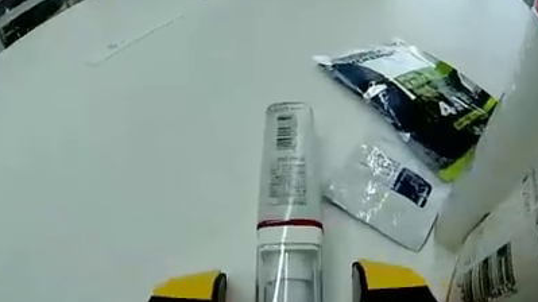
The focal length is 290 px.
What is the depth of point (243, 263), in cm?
12.8
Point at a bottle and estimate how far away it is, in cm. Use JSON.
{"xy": [289, 290], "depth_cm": 9.6}
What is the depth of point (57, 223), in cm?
14.1
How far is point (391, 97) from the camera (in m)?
0.204
